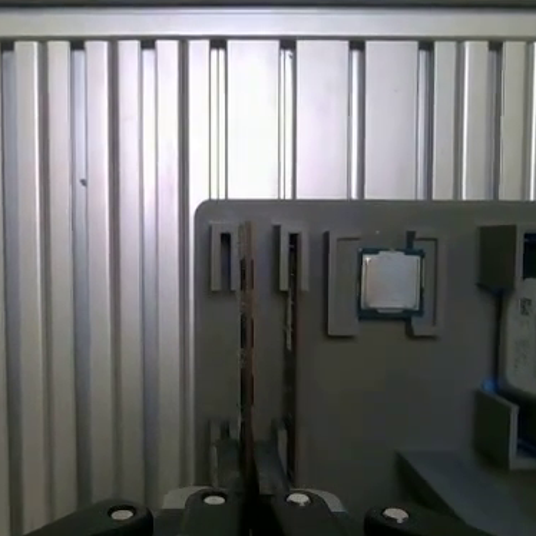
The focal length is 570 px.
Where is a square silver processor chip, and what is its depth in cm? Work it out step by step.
Location: (391, 273)
Edges: (391, 251), (391, 313)
Size in pixels = 313 − 251 = 62 px
Physical size ≈ 3.3 cm
Depth = focal length × physical size ÷ size in pixels = 570 × 3.3 ÷ 62 = 30.3 cm
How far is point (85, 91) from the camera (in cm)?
32.1
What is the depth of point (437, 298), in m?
0.31
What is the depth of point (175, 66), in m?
0.32
